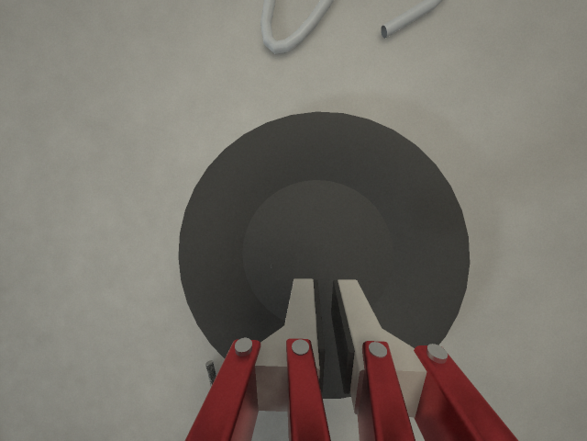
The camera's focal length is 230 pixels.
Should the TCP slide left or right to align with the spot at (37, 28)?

left

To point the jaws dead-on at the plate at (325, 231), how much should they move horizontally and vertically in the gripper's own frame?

right by 0.4 centimetres, then up by 0.9 centimetres

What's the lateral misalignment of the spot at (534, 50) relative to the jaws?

right by 12.1 centimetres

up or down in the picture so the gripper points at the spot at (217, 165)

up

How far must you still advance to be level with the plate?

5.1 centimetres

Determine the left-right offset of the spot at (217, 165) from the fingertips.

left by 6.0 centimetres

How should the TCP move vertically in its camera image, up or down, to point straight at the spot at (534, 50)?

up

